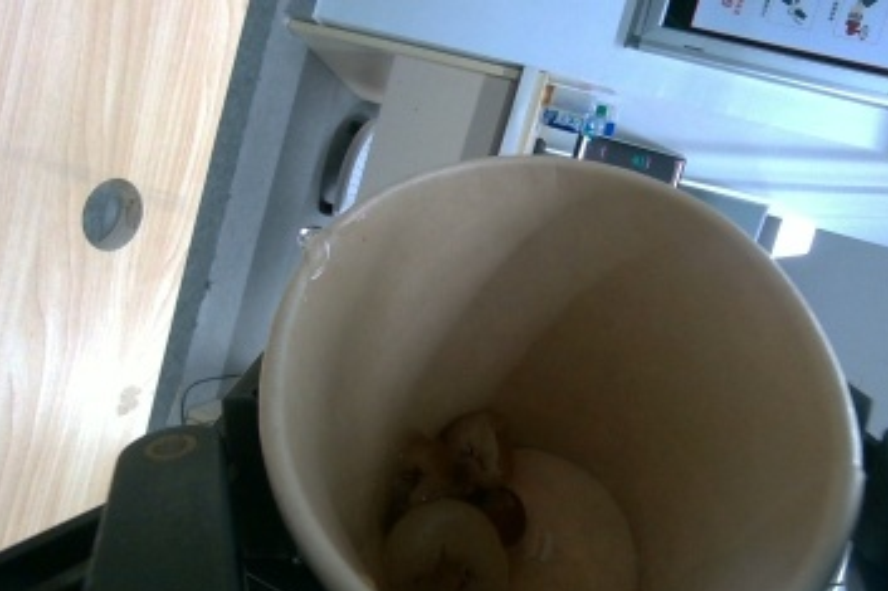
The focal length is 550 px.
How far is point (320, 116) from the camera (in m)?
1.822
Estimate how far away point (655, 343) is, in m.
0.108
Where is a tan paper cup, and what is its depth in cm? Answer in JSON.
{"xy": [534, 290], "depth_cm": 12.0}
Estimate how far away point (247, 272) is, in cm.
166.6
